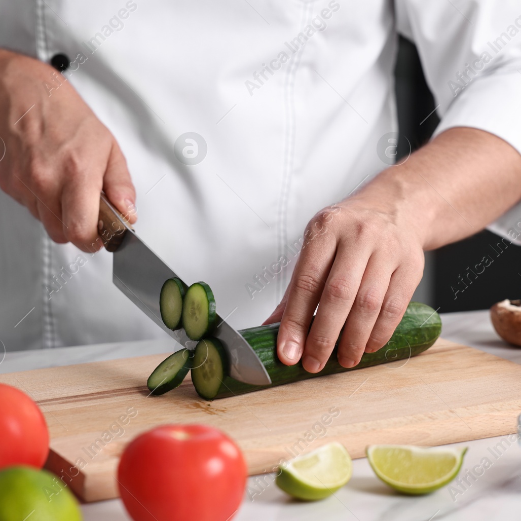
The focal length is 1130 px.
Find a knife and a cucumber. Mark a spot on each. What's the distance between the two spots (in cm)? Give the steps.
Knife: at (148, 287), depth ~ 77.2 cm
Cucumber: at (264, 345), depth ~ 73.0 cm
Gap across the image ~ 8.8 cm
Depth gap = 77.2 - 73.0 = 4.2 cm
Straight-line distance = sqrt(gap across the image**2 + depth gap**2) = sqrt(8.8**2 + 4.2**2) = 9.8 cm
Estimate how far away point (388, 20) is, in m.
0.979
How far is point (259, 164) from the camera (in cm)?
92.1
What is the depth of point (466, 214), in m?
0.867
